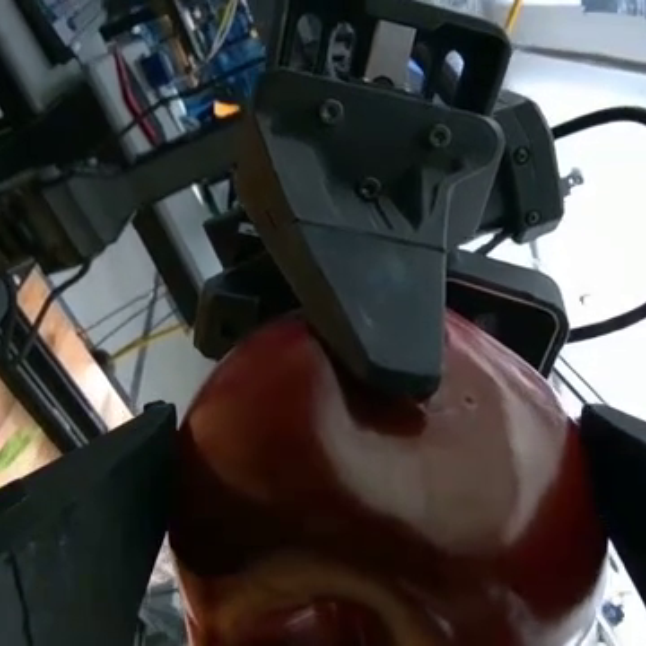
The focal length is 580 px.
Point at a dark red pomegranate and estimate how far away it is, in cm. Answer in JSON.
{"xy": [386, 526], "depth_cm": 8.5}
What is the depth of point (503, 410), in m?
0.096
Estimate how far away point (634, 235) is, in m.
3.653
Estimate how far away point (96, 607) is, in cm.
7.5
